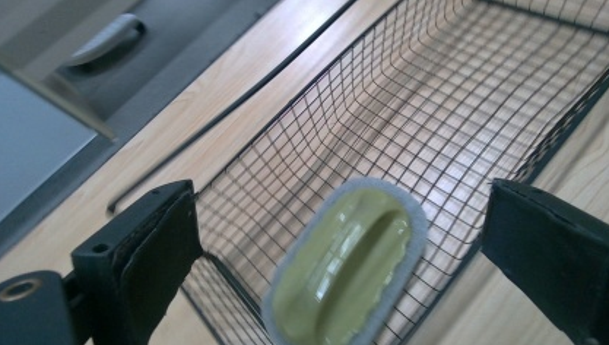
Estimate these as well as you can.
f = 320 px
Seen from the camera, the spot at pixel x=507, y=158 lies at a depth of 0.239 m.
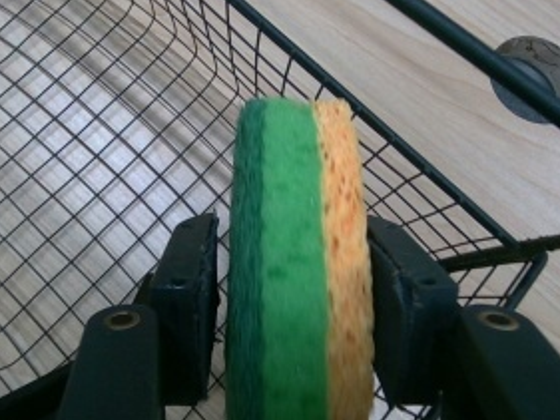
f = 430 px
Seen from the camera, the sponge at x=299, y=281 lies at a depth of 0.073 m.
